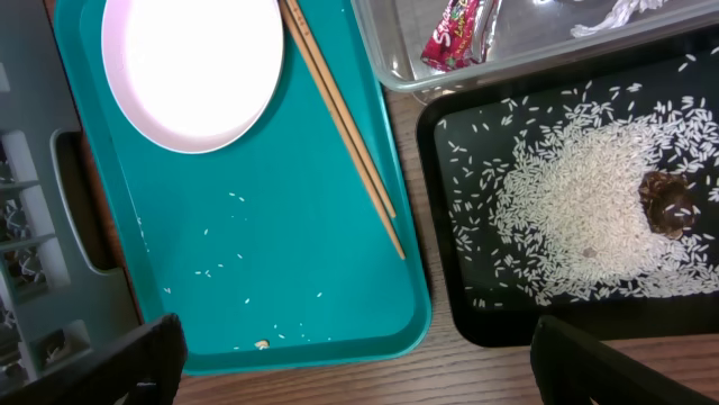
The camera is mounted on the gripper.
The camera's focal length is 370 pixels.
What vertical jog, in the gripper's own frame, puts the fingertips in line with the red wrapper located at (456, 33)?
73 millimeters up.

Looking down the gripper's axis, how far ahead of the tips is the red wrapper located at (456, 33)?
216 millimeters.

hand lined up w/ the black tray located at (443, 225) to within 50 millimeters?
Nope.

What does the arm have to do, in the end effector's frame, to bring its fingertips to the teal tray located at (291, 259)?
62 millimeters to the left, 120 millimeters down and 216 millimeters forward.

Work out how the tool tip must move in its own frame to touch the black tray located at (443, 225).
70 millimeters to the right, 71 millimeters down and 192 millimeters forward.

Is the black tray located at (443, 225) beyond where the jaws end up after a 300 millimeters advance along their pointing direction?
Nope.

